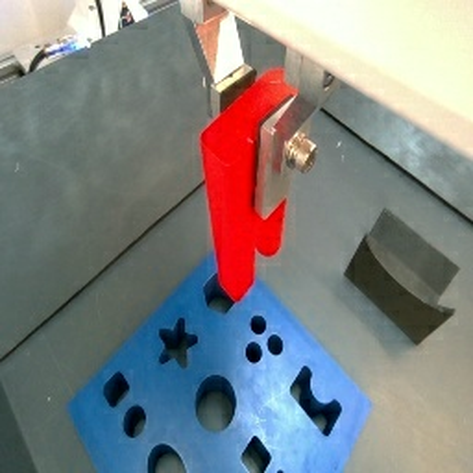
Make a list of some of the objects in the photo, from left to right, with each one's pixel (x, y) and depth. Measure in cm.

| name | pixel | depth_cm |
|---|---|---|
| blue board with holes | [209, 383] | 32.9 |
| black curved block | [394, 266] | 44.4 |

